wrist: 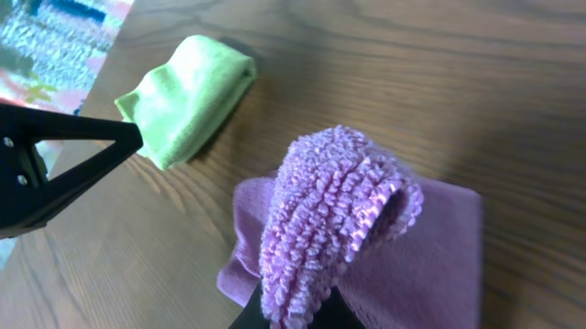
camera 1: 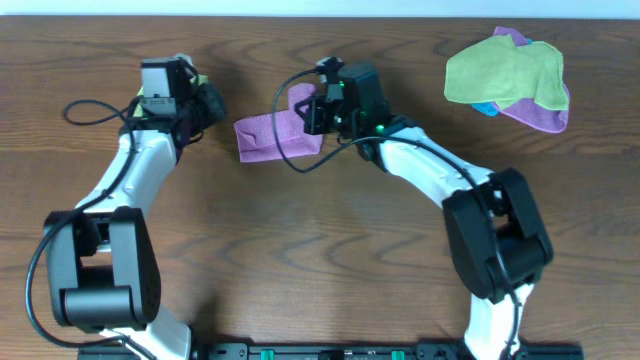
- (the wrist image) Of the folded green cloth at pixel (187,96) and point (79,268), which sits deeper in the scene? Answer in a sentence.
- Comparing point (79,268) and the folded green cloth at pixel (187,96), the more distant object is point (79,268).
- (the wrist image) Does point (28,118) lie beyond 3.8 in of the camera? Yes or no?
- yes
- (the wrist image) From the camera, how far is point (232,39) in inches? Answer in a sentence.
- The distance from the camera to point (232,39) is 14.5 in.
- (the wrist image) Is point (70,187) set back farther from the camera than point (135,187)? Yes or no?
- no
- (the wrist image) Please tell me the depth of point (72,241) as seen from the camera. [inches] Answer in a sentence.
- Point (72,241) is at a depth of 18.2 in.
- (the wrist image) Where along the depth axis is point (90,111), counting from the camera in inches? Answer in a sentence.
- The estimated depth of point (90,111) from the camera is 24.0 in.
